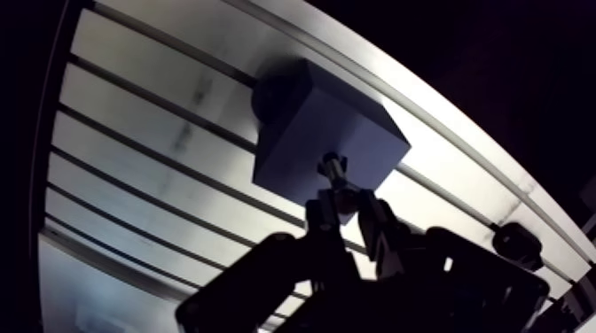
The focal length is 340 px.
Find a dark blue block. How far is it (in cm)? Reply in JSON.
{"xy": [321, 118], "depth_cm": 19.4}
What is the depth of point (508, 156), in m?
0.288
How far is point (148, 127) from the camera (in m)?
0.272
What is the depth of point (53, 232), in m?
0.341
